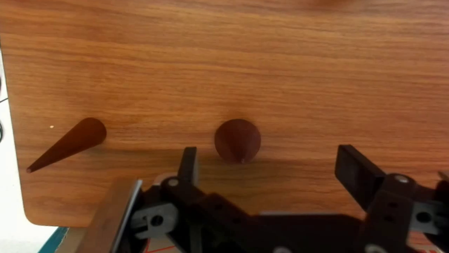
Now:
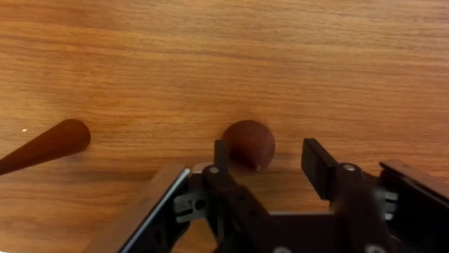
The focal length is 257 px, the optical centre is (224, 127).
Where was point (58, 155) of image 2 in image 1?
[82, 149]
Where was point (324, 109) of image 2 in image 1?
[303, 110]
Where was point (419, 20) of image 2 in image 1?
[385, 35]
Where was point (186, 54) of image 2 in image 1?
[185, 63]
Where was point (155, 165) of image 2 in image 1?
[160, 156]
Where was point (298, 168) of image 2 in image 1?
[282, 159]
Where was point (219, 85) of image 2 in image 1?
[213, 89]
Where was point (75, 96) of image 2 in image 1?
[93, 98]
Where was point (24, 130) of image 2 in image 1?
[51, 126]
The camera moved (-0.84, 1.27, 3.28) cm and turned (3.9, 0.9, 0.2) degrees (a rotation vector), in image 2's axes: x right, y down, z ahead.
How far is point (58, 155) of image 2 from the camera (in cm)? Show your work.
Same point in image 1: (82, 149)
Lens distortion: small
Without the rotation = (82, 149) rotated by (-3.9, -0.9, -0.2) degrees = (76, 168)
Disparity in x = 76 − 58 = 18 px
Pixels from centre = 76 − 224 = -148 px
Depth = (focal length × move right − pixels from centre × move ahead) / disparity = (257 × (-0.84) − (-148) × 3.28) / 18 = (-215.88 − (-485.44)) / 18 = 269.56 / 18 = 15.0 cm
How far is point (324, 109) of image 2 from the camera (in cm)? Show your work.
Same point in image 1: (303, 110)
Lens distortion: small
Without the rotation = (303, 110) rotated by (-3.9, -0.9, -0.2) degrees = (298, 127)
Disparity in x = 298 − 324 = -26 px
Pixels from centre = 298 − 224 = 74 px
Depth = (focal length × move right − pixels from centre × move ahead) / disparity = (257 × (-0.84) − 74 × 3.28) / (-26) = (-215.88 − 242.72) / (-26) = -458.6 / (-26) = 17.6 cm
